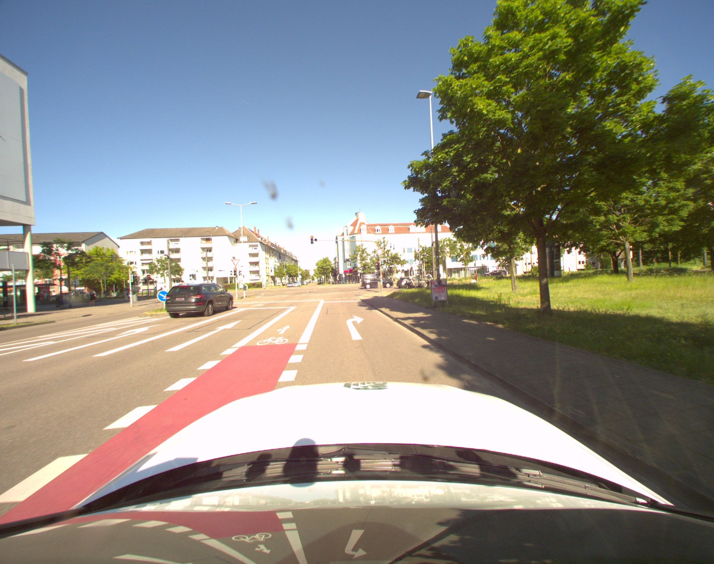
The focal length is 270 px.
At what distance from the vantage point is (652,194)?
1716cm

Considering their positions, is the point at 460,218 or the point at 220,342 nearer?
the point at 220,342

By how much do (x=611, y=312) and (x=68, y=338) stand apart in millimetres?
16659

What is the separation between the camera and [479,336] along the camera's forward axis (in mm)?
6044

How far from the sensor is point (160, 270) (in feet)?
191

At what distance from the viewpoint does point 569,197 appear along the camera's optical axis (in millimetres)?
6740

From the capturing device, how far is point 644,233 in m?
16.5

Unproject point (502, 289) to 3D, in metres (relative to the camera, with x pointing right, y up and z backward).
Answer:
(10.13, -0.63, -19.25)

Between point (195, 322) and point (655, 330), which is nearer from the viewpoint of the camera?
point (655, 330)

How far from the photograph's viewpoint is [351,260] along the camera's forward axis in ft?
225

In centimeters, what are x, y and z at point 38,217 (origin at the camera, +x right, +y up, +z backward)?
(-2568, 493, -2123)

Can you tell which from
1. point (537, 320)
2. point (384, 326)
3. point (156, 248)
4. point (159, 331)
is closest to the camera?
point (537, 320)

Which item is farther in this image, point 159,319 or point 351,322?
point 159,319

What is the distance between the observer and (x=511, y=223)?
279 inches

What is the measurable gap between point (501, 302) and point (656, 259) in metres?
81.0

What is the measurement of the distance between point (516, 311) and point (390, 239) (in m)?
71.0

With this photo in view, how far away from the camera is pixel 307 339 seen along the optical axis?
704 cm

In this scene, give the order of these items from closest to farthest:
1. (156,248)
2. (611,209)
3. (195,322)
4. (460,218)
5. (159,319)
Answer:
(460,218) < (195,322) < (159,319) < (611,209) < (156,248)

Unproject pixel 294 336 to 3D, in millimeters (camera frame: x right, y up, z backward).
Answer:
(-1886, -1559, -7473)

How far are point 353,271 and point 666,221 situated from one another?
62.2m

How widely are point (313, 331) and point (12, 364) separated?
6482mm

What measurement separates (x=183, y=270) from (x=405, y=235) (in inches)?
2280

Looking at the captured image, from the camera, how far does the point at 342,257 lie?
78027 mm
